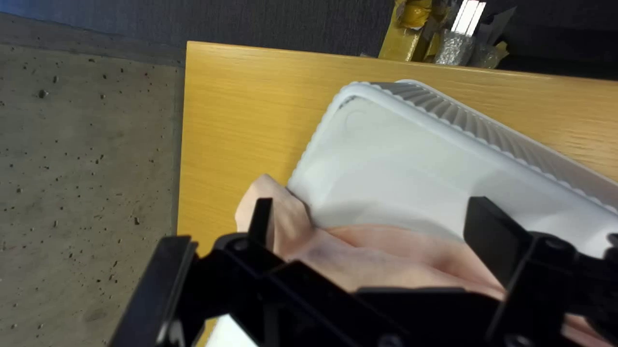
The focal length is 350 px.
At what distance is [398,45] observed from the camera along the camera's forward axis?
2.278 feet

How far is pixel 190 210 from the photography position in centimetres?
45.3

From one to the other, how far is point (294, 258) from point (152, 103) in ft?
0.978

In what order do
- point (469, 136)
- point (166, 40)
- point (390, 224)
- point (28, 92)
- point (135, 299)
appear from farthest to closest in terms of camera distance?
point (166, 40) → point (28, 92) → point (390, 224) → point (469, 136) → point (135, 299)

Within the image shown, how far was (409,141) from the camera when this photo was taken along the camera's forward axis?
0.169m

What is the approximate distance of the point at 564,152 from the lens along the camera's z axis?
0.277m

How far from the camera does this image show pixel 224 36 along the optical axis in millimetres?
1274

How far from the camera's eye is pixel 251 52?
1.242 feet

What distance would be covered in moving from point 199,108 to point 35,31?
0.167 m

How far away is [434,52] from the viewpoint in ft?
2.276

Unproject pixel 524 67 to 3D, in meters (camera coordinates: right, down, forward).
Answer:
(0.536, -0.263, 0.878)

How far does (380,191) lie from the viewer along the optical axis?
18.0cm

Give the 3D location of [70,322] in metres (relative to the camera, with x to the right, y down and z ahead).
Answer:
(-0.245, 0.155, 0.366)

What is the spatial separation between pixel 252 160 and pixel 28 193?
20.4 centimetres

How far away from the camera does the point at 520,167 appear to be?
153mm

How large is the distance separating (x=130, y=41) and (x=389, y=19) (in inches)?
33.07

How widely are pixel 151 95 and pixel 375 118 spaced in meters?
0.308

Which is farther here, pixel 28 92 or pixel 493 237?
pixel 28 92

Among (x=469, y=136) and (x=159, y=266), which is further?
(x=469, y=136)

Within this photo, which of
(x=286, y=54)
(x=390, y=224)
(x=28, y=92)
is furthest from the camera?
(x=286, y=54)

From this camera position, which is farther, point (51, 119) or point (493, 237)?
point (51, 119)

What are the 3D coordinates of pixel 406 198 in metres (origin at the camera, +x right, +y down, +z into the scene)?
(0.049, 0.013, 0.175)
